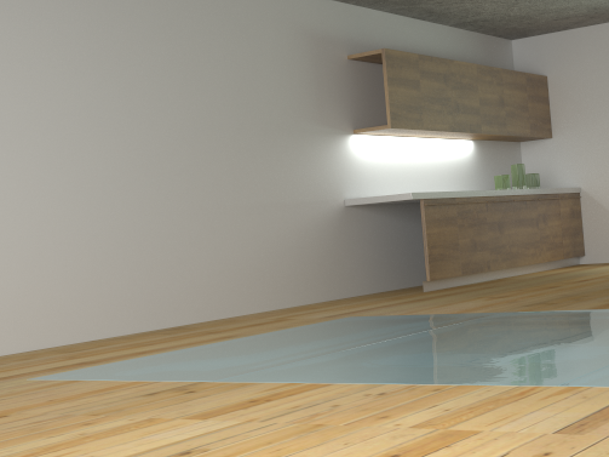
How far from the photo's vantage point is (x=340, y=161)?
8790mm

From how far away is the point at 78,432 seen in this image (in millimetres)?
3271

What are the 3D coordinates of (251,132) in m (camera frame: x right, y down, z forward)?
(-0.39, -0.70, 7.94)

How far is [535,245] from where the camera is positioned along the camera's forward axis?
10081 millimetres

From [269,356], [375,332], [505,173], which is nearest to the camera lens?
[269,356]

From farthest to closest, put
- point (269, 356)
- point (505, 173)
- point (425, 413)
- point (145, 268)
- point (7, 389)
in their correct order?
1. point (505, 173)
2. point (145, 268)
3. point (269, 356)
4. point (7, 389)
5. point (425, 413)

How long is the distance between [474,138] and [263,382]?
22.5 ft

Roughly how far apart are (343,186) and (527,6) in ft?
8.32

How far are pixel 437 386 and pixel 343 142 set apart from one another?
5.47 metres

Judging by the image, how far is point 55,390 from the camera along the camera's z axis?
4.33 meters

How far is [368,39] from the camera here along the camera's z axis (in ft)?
30.3

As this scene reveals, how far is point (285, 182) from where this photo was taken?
8210mm

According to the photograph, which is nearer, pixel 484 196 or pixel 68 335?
pixel 68 335

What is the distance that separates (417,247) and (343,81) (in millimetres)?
1709

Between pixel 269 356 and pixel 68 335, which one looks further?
pixel 68 335

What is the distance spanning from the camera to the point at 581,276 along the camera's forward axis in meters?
8.79

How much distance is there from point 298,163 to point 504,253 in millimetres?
2331

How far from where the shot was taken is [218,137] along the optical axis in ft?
25.1

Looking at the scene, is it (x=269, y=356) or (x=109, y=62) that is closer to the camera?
(x=269, y=356)

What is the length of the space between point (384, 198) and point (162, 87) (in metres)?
2.15

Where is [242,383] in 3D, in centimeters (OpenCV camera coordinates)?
(-23, 57, 402)

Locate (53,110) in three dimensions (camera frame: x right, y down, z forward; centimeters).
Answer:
(-149, -70, 655)

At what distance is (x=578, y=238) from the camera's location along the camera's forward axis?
10.9 meters
